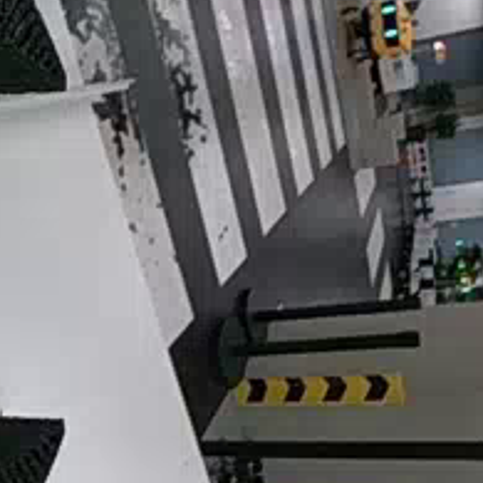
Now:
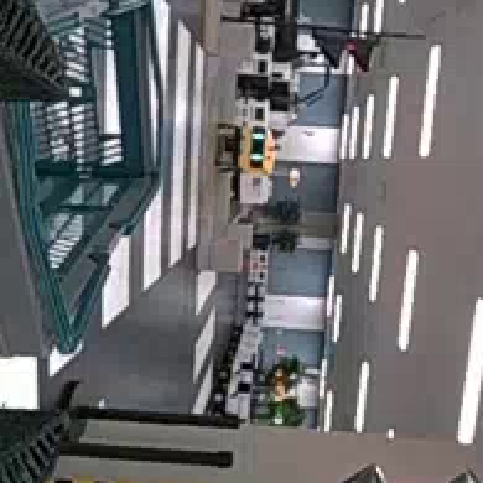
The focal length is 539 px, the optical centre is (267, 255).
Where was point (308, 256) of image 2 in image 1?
[471, 137]
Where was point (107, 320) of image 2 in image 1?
[267, 227]
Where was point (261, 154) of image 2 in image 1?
[395, 29]
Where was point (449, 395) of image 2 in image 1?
out of view
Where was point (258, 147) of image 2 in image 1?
[391, 22]
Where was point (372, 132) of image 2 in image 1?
out of view
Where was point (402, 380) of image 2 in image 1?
out of view
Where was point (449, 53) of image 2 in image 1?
out of view
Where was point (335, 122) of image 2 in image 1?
out of view
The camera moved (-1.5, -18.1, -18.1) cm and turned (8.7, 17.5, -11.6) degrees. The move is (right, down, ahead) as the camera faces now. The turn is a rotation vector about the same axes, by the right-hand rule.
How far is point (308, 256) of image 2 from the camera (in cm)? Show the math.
Match in image 1: (471, 137)
Lens distortion: small
Corrected for the turn = (471, 137) rotated by (-8.7, -17.5, 11.6) degrees = (306, 249)
Parallax in y = 249 − 256 = -7 px, too small to triangulate
Estimated depth ≈ 1066.5 cm
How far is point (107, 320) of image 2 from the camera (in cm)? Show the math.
Match in image 1: (267, 227)
Lens distortion: small
Corrected for the turn = (267, 227) rotated by (-8.7, -17.5, 11.6) degrees = (95, 293)
Parallax in y = 293 − 320 = -27 px
Pixels from centre = 293 − 255 = 38 px
Depth = (focal length × move down − pixels from centre × move ahead) ÷ parallax = (539 × (-18.1) − 38 × (-18.1)) ÷ (-27) = (-9755.9 − (-687.8)) ÷ (-27) = -9068.1 ÷ (-27) = 335.9 cm
